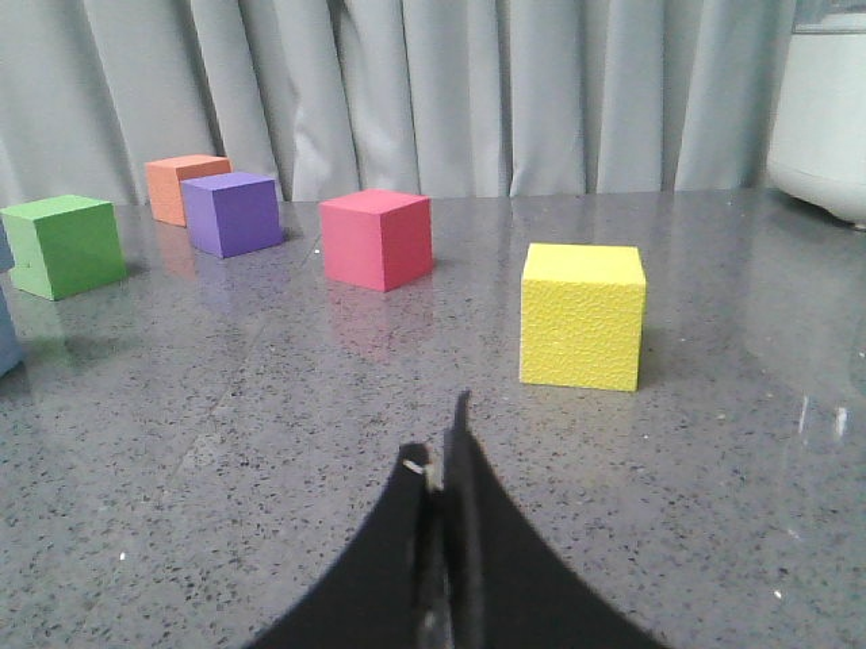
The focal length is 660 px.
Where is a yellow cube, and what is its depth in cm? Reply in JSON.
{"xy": [583, 315], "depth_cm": 33.2}
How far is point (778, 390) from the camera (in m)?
0.339
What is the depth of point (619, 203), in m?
0.723
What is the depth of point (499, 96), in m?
0.731
